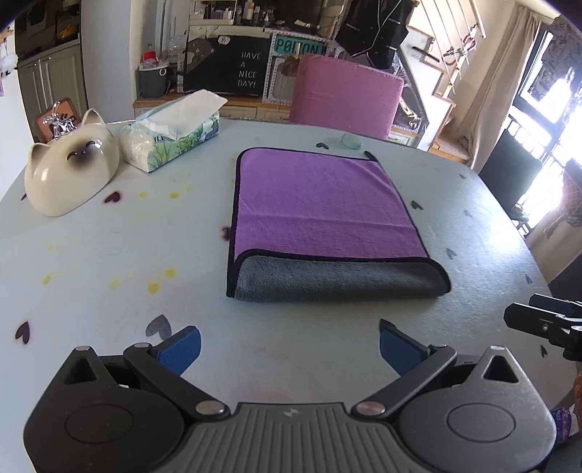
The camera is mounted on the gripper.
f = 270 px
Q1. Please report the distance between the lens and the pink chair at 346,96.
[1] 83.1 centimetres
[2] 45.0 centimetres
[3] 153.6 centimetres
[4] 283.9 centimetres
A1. [3]

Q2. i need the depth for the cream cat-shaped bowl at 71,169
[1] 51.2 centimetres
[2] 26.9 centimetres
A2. [2]

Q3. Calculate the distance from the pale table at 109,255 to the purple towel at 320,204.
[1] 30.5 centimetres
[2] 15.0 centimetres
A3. [1]

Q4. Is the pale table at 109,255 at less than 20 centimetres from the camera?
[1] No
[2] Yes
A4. [1]

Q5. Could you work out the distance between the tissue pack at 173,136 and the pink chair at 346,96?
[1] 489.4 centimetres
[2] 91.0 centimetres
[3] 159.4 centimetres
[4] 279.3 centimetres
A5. [3]

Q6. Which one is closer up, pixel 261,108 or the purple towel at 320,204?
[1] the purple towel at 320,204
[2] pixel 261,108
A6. [1]

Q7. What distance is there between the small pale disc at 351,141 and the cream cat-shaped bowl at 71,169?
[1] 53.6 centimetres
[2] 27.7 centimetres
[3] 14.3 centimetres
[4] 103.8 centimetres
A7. [1]

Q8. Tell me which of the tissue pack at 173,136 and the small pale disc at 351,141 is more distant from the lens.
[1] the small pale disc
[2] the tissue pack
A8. [1]

